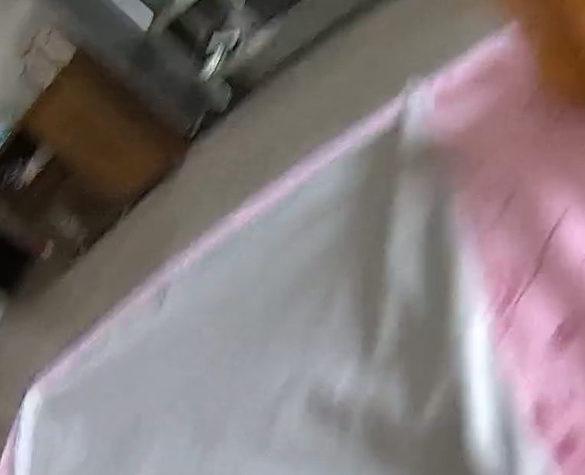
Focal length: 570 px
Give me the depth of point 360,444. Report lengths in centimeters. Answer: 18.8
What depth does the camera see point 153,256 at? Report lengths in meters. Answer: 1.776
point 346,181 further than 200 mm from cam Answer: yes
